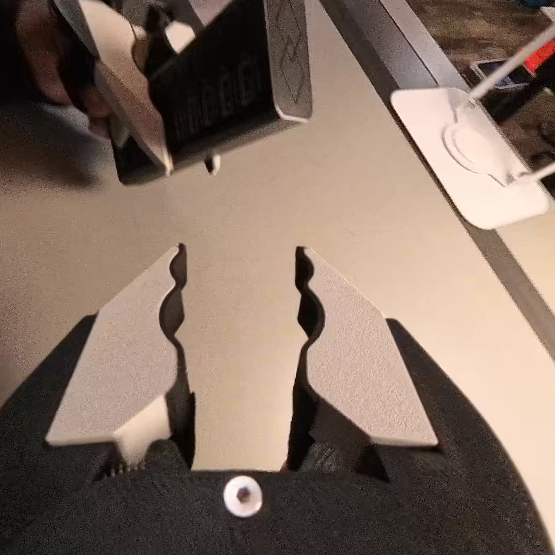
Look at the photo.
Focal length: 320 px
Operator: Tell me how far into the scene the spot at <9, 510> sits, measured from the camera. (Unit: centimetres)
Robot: 4.7 centimeters
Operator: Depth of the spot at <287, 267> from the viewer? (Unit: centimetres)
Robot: 30.7 centimeters
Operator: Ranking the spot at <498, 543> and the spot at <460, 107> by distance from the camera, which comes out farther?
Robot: The spot at <460, 107>
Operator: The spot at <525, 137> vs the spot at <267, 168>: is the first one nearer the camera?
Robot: Nope
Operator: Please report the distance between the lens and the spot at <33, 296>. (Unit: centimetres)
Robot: 22.0 centimeters
